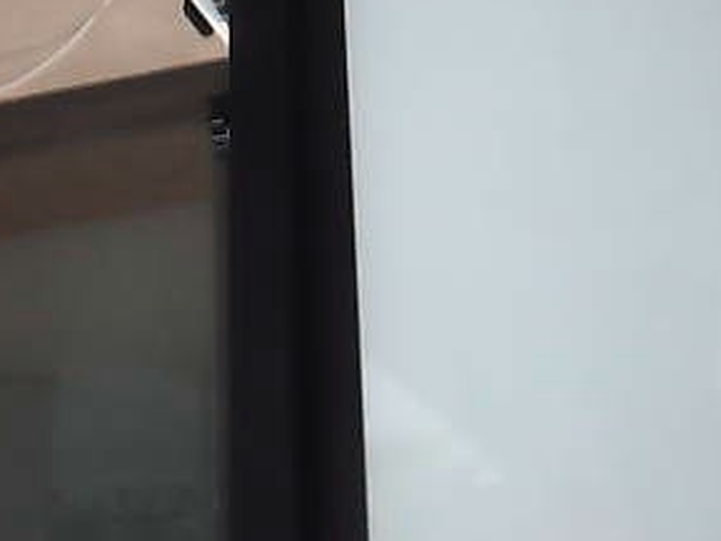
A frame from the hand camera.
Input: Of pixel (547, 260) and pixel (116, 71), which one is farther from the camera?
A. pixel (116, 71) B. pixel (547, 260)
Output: A.
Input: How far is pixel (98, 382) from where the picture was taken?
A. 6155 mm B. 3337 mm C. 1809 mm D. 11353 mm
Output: C.
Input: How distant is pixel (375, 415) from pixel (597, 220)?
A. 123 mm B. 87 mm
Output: B.
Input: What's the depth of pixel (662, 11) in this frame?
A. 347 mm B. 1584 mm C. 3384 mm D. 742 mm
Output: A.
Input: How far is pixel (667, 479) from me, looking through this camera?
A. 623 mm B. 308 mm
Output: B.
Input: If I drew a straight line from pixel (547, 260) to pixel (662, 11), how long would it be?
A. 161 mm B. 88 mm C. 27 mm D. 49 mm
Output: B.
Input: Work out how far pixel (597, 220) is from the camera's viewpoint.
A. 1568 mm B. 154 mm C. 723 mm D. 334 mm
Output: D.
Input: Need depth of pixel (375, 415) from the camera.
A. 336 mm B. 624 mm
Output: A.
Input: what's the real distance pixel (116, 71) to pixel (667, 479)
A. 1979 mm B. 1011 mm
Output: A.
